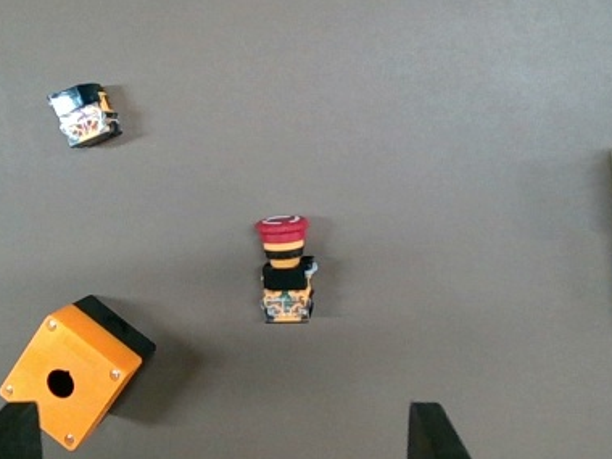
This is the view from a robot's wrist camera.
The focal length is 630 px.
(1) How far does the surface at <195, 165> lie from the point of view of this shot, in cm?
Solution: 47.7cm
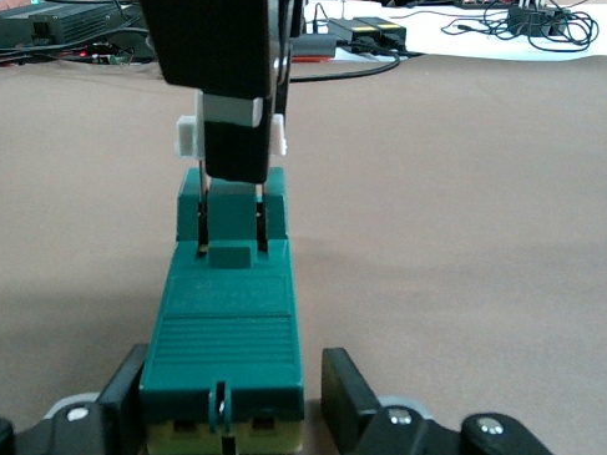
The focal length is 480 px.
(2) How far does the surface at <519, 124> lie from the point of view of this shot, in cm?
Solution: 39.5cm
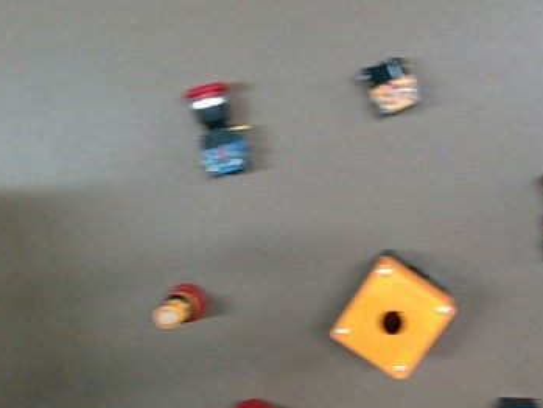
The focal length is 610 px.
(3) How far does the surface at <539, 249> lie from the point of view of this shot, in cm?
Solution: 51.6cm
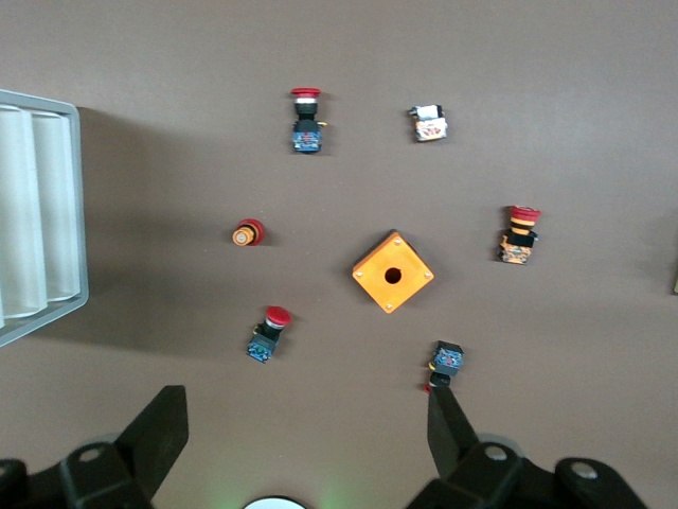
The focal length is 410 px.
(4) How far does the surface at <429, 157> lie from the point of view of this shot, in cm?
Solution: 55.1cm
